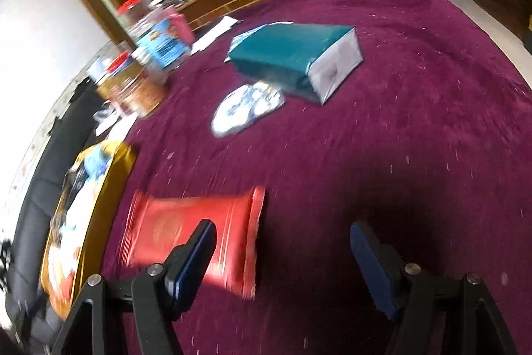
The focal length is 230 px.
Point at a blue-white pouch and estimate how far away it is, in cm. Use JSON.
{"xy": [247, 108], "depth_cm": 23.9}
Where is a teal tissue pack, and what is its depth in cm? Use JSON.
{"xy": [292, 54], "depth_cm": 20.7}
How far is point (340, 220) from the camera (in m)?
0.157
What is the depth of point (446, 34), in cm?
21.8
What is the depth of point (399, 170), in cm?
16.0
